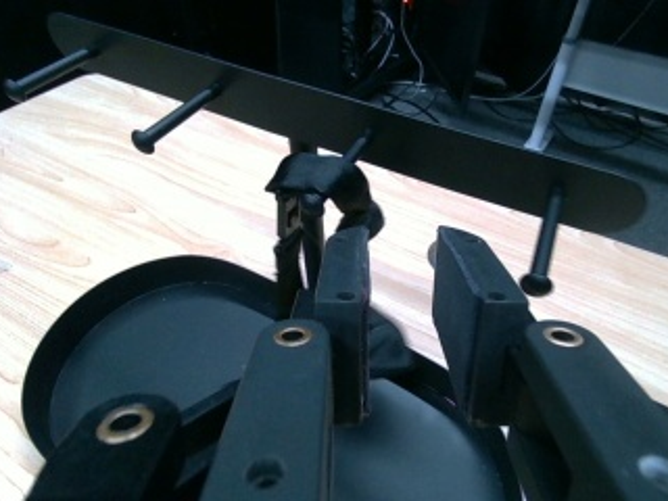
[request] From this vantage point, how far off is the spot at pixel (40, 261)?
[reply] The depth is 38.0 cm.
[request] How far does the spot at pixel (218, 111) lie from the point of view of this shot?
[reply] Depth: 19.1 cm.
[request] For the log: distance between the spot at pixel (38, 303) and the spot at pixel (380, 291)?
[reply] Around 25.4 cm.
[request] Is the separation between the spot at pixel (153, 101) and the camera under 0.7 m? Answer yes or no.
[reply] yes
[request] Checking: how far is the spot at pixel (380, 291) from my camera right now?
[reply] 34.3 cm, roughly.
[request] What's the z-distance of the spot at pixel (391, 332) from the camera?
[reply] Approximately 24.6 cm.
